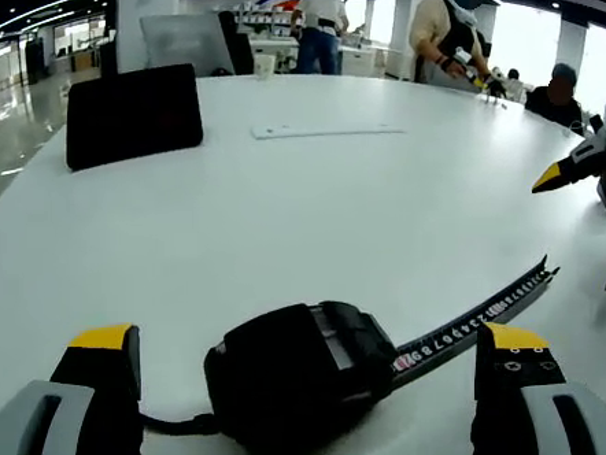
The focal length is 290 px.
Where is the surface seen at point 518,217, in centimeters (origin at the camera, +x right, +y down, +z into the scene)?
(30.7, -0.6, 33.1)

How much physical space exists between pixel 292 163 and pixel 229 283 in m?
0.22

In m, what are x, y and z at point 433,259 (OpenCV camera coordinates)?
(0.128, 0.034, 0.265)

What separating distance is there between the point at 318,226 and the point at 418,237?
10.7 centimetres

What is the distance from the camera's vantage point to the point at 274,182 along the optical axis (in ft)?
1.16

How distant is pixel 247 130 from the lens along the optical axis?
0.49 m

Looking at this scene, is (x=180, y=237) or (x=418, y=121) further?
(x=418, y=121)

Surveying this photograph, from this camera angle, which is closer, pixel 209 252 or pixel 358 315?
pixel 358 315

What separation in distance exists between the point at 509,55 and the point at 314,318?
6.22 meters

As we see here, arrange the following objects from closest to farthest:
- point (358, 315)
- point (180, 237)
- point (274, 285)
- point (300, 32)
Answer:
1. point (358, 315)
2. point (274, 285)
3. point (180, 237)
4. point (300, 32)

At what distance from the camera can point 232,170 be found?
14.66 inches

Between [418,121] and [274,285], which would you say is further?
[418,121]

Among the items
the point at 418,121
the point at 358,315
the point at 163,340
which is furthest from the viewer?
the point at 418,121

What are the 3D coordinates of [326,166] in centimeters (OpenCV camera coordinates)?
(3.4, -8.6, 40.2)

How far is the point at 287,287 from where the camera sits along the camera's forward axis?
0.23 metres

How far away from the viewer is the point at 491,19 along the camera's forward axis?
12.110 feet

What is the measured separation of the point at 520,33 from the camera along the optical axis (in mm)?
3303

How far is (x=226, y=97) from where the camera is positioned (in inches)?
26.35

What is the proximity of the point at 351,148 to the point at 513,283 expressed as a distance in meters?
0.33

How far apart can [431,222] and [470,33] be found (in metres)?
1.51

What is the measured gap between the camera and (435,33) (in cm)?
113.2

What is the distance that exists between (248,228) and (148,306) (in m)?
0.13

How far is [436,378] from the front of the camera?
0.17 m
